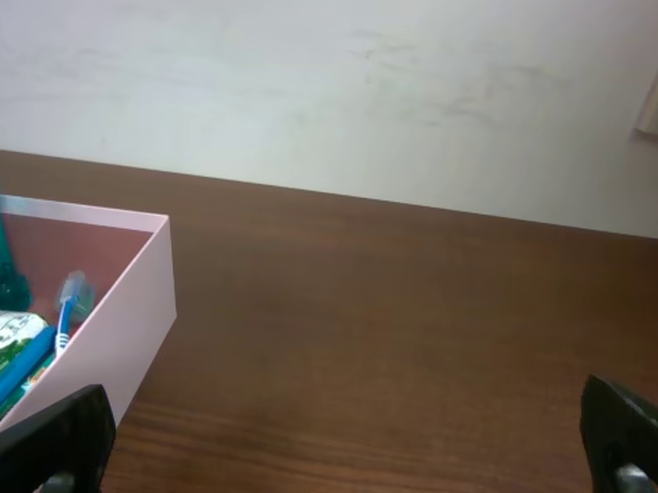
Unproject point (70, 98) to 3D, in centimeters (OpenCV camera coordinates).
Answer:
(-34.0, -19.5, 58.9)

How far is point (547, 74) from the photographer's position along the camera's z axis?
53.6 centimetres

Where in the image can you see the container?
(154,293)

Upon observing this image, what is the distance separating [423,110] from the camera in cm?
56.7

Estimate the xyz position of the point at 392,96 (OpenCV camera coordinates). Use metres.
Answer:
(0.079, -0.187, 0.562)

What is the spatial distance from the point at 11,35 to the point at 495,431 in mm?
686

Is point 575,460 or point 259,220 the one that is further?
point 259,220

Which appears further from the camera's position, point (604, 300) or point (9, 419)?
point (604, 300)

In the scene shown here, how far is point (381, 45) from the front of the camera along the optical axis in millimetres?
533

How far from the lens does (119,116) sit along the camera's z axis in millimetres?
596

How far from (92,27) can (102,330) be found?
0.468 meters

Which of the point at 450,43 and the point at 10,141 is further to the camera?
the point at 10,141

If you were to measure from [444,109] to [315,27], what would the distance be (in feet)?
0.607

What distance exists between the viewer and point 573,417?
0.295ft

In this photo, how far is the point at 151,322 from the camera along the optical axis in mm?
310

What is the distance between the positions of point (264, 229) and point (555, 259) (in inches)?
13.69

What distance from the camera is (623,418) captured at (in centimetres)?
7.7

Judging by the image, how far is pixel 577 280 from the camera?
499 millimetres
